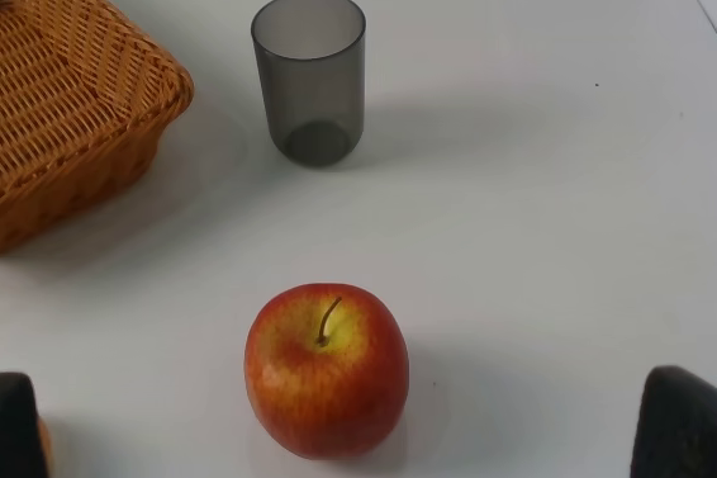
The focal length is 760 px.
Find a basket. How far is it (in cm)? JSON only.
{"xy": [22, 104], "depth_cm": 56.0}
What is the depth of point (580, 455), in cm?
37.6
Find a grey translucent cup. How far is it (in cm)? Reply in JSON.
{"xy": [309, 77], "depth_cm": 44.8}
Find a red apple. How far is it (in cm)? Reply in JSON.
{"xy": [324, 368], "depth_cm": 33.6}
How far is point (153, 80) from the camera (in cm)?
50.7
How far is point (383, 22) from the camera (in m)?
0.617
